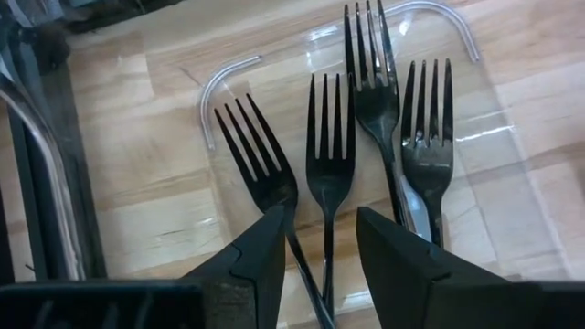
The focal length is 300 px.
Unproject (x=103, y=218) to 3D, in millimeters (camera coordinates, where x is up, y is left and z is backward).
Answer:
(-28, 105, -161)

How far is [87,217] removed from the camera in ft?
0.52

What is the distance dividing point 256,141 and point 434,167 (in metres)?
0.09

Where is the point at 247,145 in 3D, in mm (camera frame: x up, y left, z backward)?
(11, 25, -153)

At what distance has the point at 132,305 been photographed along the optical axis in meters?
0.04

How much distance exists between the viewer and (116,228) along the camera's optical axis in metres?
0.16

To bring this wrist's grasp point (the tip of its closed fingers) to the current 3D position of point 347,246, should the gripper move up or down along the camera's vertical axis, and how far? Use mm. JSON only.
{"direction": "down", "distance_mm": 20}

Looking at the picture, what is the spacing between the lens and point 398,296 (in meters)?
0.07

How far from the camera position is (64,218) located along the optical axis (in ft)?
0.48

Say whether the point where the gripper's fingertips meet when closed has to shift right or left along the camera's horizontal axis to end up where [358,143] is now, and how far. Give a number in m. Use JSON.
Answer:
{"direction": "right", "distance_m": 0.022}

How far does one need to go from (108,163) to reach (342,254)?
13.6 centimetres

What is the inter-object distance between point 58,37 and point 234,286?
18.7cm

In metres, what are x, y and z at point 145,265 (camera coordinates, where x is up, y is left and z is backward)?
(-0.052, 0.079, -0.156)

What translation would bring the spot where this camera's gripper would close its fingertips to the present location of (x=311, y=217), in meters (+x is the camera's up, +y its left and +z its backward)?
(-0.006, 0.002, -0.039)

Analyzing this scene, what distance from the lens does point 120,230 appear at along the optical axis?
0.16 metres

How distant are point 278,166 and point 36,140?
0.401 ft

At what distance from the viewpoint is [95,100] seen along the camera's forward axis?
0.17m

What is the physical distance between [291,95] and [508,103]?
0.350ft

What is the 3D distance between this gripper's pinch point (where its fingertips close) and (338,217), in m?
0.04

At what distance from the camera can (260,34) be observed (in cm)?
15.9

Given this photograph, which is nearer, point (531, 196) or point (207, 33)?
point (531, 196)

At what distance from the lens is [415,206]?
14.1cm

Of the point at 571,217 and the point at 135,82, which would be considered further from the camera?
the point at 135,82

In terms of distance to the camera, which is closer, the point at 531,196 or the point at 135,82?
the point at 531,196

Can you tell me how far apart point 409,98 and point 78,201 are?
0.18 m
